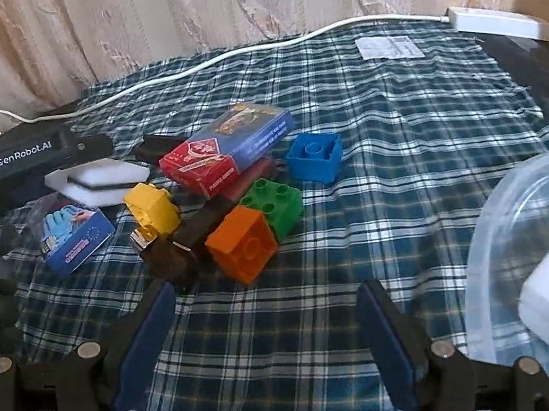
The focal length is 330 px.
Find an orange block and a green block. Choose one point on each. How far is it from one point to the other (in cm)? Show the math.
Orange block: at (242, 244), depth ~ 17.1 cm
Green block: at (274, 203), depth ~ 19.7 cm
Offset across the image ~ 2.8 cm
Depth offset = 19.7 - 17.1 = 2.6 cm
Total distance = sqrt(offset across the image**2 + depth offset**2) = sqrt(2.8**2 + 2.6**2) = 3.8 cm
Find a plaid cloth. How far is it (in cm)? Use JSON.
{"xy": [404, 134], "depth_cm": 24.1}
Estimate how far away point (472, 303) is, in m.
0.110
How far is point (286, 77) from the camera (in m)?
0.355
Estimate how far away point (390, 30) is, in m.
0.401
